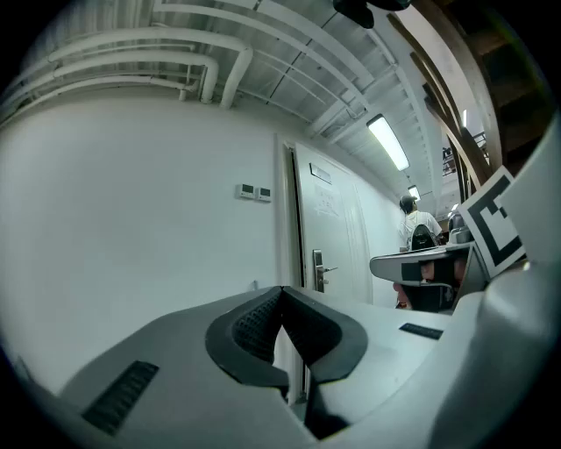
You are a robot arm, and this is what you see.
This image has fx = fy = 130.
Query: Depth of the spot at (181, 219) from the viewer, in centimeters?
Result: 56.1 centimeters.
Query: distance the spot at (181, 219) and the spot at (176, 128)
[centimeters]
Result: Around 63.5 centimeters.
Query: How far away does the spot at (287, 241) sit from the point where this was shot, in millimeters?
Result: Roughly 814 millimeters from the viewpoint.
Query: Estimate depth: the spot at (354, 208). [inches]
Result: 56.3 inches or so.
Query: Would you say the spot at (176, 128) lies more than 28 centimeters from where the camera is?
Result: Yes
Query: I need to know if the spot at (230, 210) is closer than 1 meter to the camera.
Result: Yes
